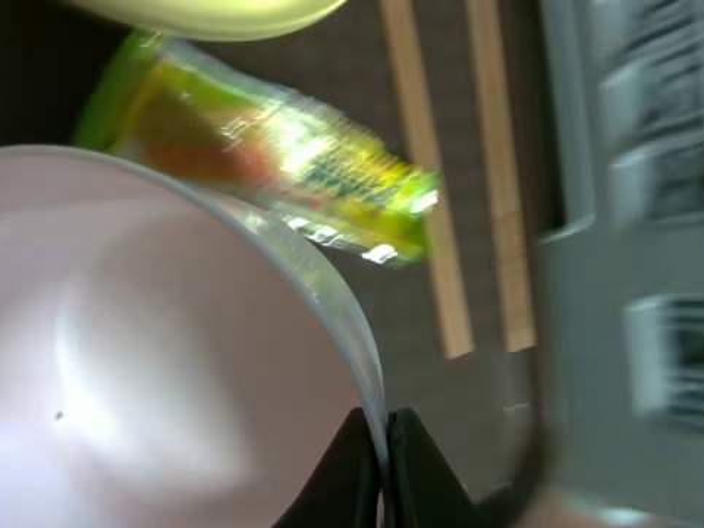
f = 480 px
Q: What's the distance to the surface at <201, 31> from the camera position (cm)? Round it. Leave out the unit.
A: 16
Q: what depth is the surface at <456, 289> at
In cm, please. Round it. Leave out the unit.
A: 23
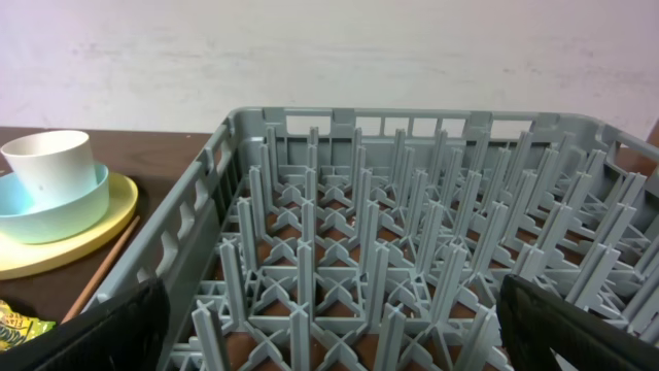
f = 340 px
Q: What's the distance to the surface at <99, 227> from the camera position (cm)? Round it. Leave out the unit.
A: 37
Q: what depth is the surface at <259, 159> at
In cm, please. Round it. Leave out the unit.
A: 48
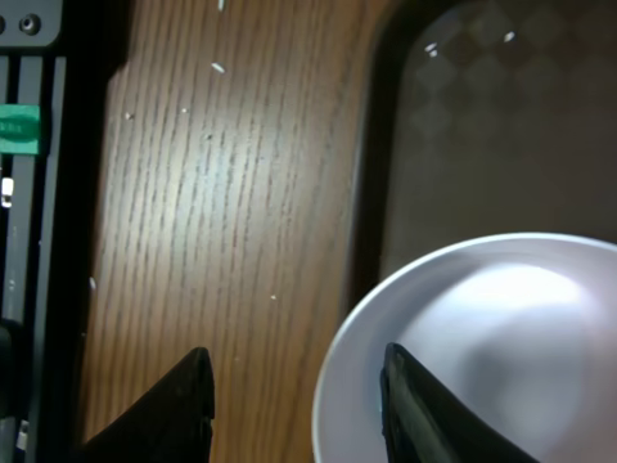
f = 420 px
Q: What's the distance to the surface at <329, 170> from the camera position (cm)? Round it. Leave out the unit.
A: 17
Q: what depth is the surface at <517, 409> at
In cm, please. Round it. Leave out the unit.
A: 16
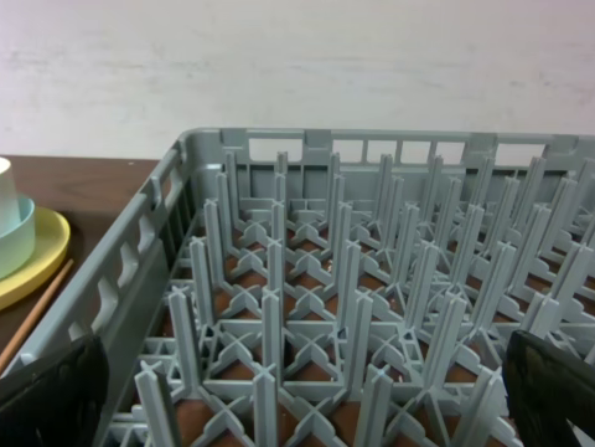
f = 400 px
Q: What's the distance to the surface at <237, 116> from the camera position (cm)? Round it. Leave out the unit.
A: 59
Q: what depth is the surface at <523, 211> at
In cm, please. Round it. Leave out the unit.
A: 44
